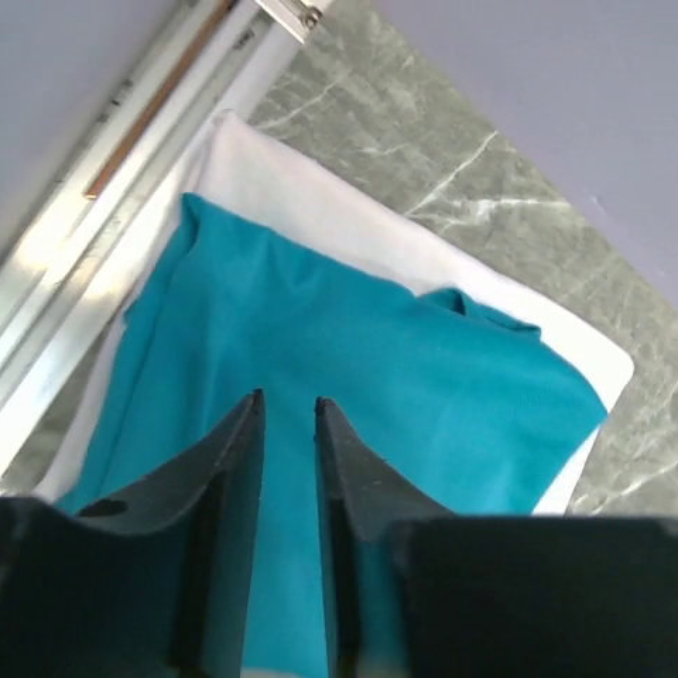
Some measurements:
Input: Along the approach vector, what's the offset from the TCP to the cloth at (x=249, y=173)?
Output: 13.5 cm from the fingertips.
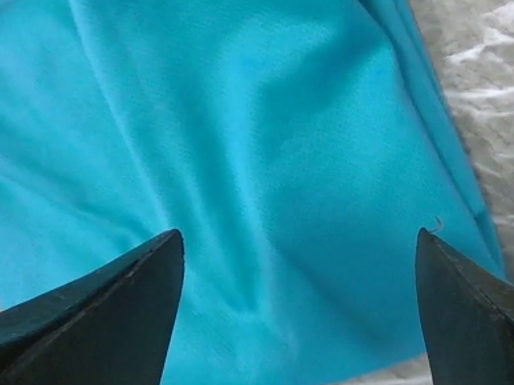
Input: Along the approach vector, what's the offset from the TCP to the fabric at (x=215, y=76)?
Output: 5.4 cm from the fingertips.
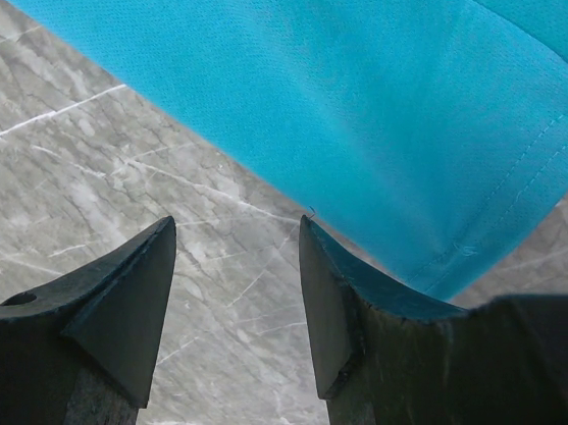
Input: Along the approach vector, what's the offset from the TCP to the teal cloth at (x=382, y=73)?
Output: 5.1 cm from the fingertips.
